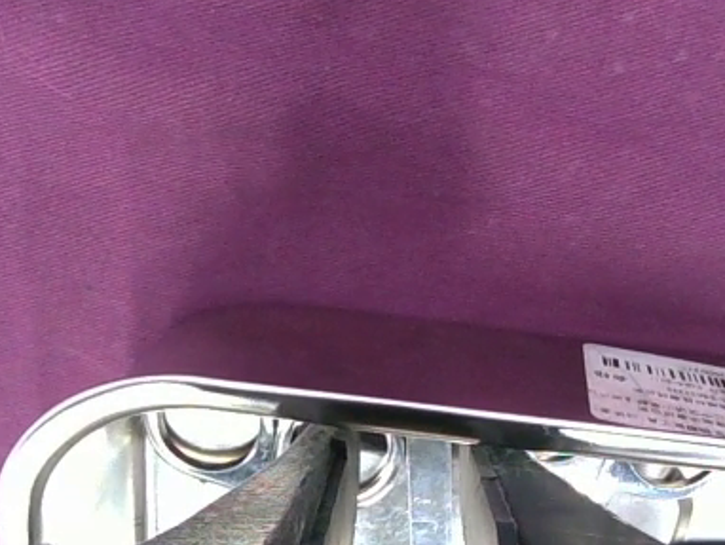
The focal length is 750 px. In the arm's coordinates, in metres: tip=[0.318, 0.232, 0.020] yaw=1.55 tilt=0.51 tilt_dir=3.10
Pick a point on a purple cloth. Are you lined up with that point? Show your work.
Purple cloth: at (653, 101)
Going straight down, the gripper lands at: (410, 406)
Offset right in the image ≈ 0.042 m
Offset up in the image ≈ 0.061 m
Image right, in the arm's axes = (cos(yaw), sin(yaw)) = (cos(1.55), sin(1.55)) = (0.021, 1.000)
Image up, in the arm's axes = (-sin(yaw), cos(yaw)) = (-1.000, 0.021)
Move = offset right · image right + offset up · image up = 0.042 · (0.021, 1.000) + 0.061 · (-1.000, 0.021) = (-0.060, 0.043) m
New position = tip + move = (0.318, 0.232) + (-0.060, 0.043) = (0.258, 0.275) m
Length of the move = √((-0.060)² + 0.043²) = 0.074 m
Lined up (within 0.02 m)? 0.074 ≥ 0.02, so no
